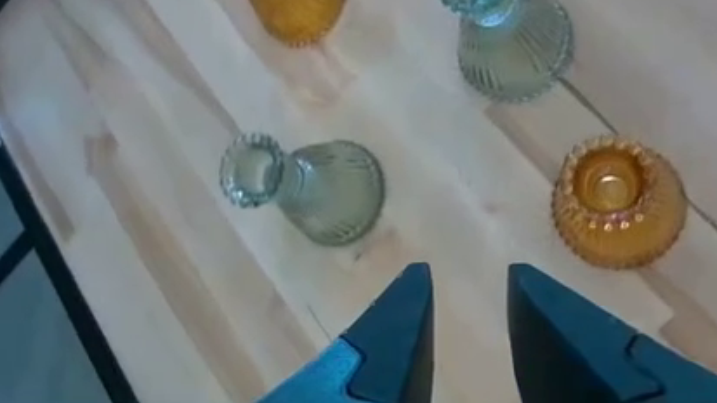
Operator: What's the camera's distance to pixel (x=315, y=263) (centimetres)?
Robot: 37.3
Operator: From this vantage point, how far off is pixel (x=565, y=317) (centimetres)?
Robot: 7.8
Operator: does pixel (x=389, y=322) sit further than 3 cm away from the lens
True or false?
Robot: true
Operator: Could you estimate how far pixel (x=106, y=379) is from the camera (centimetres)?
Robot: 44.0
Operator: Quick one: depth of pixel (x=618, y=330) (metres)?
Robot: 0.072
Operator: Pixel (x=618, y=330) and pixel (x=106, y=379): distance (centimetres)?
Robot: 44.3
